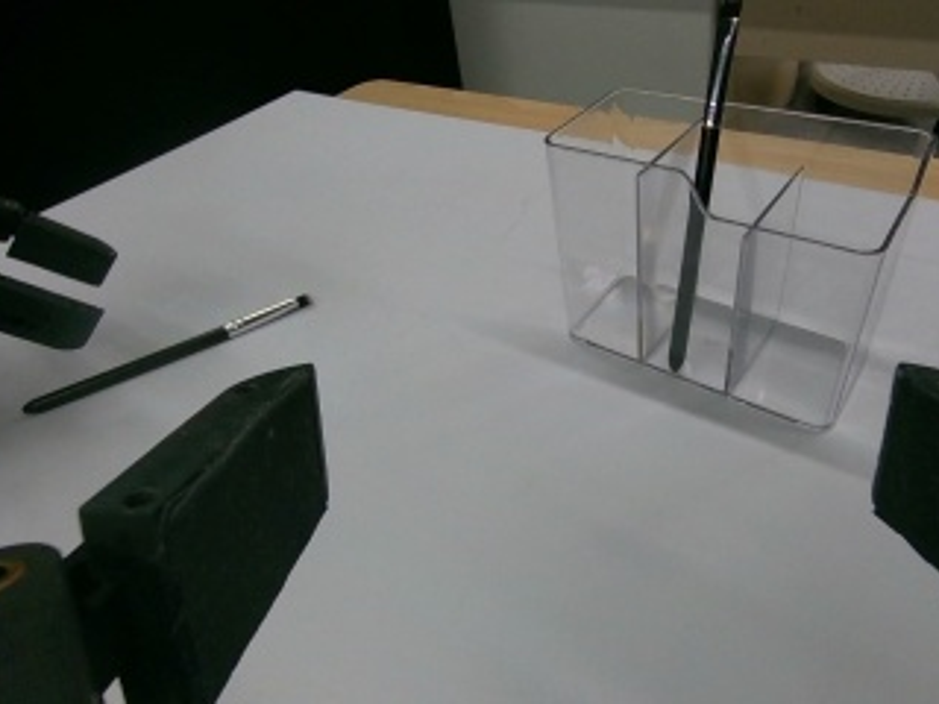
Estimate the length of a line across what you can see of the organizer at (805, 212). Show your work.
Actual size ≈ 12.7 cm
Edge pixels: (549, 176), (884, 285)
Size in pixels = √((884 - 549)² + (285 - 176)²) = 352 px
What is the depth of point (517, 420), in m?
0.28
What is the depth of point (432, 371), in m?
0.31
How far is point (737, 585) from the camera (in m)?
0.21
